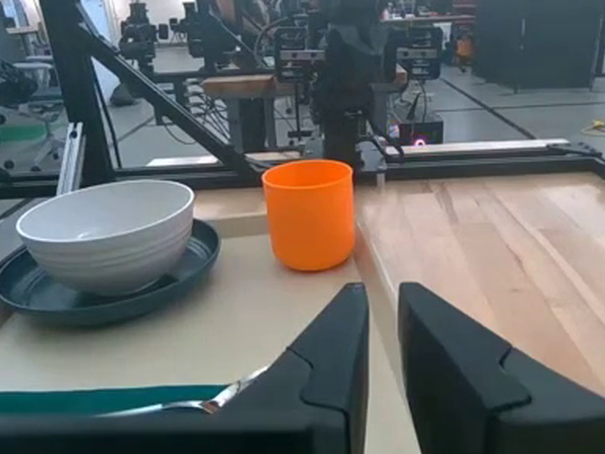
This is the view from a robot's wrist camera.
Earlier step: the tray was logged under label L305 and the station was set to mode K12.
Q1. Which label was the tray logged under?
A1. The tray was logged under label L305.

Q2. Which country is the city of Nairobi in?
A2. Nairobi is in Kenya.

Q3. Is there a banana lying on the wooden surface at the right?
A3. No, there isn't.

Q4. Looking at this photo, would you say the spot at pixel [423, 373] is nearer to the camera than the spot at pixel [250, 302]? Answer yes or no.
A4. yes

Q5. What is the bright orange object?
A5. A cup

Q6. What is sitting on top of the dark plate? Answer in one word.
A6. Bowl

Q7. Measure how far the spot at pixel [423, 373] and the spot at pixel [527, 220] are from each other.
A7. 54.7 centimetres

